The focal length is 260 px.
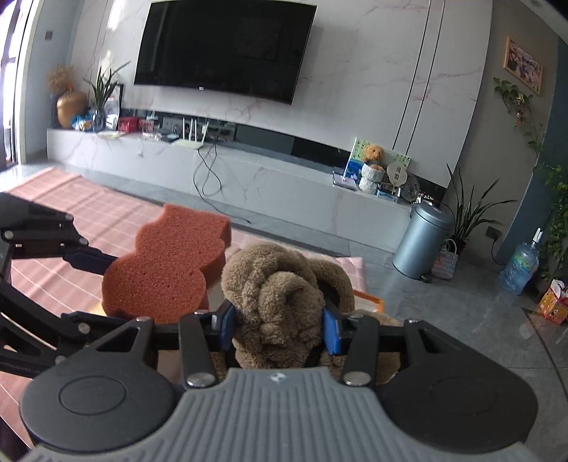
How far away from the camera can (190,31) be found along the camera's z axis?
50.71 inches

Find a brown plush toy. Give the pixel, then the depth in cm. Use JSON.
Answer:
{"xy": [280, 295], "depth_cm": 11.6}

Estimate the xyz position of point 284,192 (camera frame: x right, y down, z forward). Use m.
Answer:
(0.023, -0.282, 1.559)

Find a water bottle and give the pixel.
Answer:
[520,267]

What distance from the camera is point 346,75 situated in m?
1.387

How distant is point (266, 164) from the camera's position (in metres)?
1.560

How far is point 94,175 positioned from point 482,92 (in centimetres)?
292.4

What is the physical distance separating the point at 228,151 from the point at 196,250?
157.7 cm

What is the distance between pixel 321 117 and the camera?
1547 mm

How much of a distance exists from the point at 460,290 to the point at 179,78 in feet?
7.631

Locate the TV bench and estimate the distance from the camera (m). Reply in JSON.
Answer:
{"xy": [249, 178], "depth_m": 1.558}

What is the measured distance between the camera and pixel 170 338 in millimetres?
83

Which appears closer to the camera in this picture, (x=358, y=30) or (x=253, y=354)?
(x=253, y=354)

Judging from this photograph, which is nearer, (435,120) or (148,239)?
(148,239)

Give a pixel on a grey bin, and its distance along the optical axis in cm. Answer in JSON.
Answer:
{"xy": [422, 242], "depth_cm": 131.0}

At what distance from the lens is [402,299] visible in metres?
1.243

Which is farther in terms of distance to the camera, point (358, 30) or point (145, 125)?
point (145, 125)

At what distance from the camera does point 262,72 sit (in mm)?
1383

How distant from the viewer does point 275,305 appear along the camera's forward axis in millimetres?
115

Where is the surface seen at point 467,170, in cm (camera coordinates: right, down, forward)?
(131.3, -49.0, 148.9)

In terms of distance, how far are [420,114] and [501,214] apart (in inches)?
40.98
